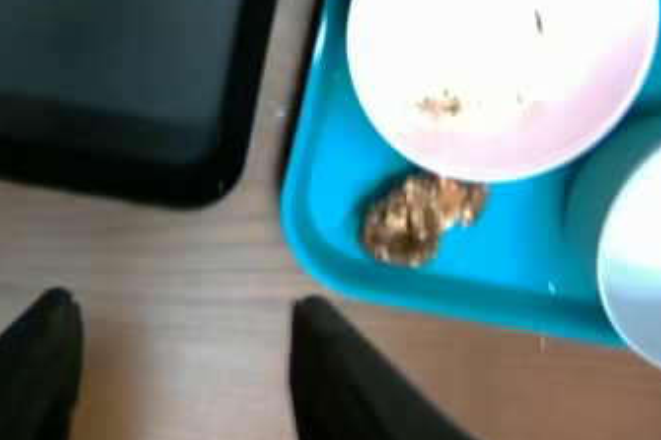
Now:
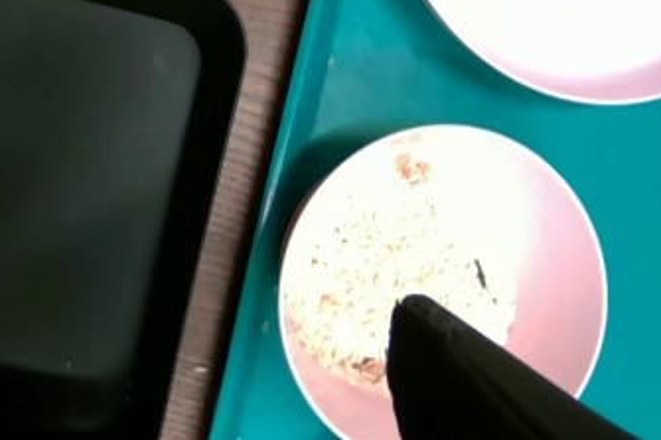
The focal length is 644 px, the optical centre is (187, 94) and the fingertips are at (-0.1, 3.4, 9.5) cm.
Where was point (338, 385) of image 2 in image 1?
[405, 123]
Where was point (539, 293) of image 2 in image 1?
[592, 34]
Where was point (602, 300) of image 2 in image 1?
[651, 38]
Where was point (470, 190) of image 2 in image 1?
out of view
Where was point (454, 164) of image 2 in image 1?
out of view
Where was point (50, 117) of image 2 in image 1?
out of view
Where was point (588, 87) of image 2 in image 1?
out of view
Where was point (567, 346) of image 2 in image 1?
[610, 82]
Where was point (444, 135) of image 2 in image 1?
out of view
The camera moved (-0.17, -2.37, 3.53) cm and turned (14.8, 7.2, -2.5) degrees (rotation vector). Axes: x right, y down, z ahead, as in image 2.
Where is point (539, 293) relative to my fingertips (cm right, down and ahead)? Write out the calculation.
In image 1: (592, 34)
Lens distortion: small
With the camera's turn undone = (592, 34) rotated by (-14.8, -7.2, 2.5) degrees = (489, 215)
Parallax in y = 215 - 293 = -78 px
Pixels from centre = 215 - 94 = 121 px
Depth = (focal length * move down - pixels from centre * move ahead) / parallax = (644 * (-2.37) - 121 * 3.53) / (-78) = (-1526.28 - 427.13) / (-78) = -1953.41 / (-78) = 25.0 cm
Right of the camera ~ 13.8 cm
Down from the camera ~ 7.8 cm
Offset = (right, down, depth) - fingertips = (13.8, 7.8, 25.0) - (-0.1, 3.4, 9.5) = (13.9, 4.4, 15.5) cm
If I closed now, would that point be between the fingertips? no
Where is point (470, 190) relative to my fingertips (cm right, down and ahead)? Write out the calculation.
In image 1: out of view, so can't triangulate
Depth by eye ~ 25.7 cm
Right of the camera = (x - centre x) * depth / focal length = (470 - 187) * 25.7 / 644 = 11.3 cm
Down from the camera = (y - centre y) * depth / focal length = (190 - 94) * 25.7 / 644 = 3.8 cm
Offset = (right, down, depth) - fingertips = (11.3, 3.8, 25.7) - (-0.1, 3.4, 9.5) = (11.4, 0.4, 16.2) cm
If I closed now, would that point be between the fingertips? no
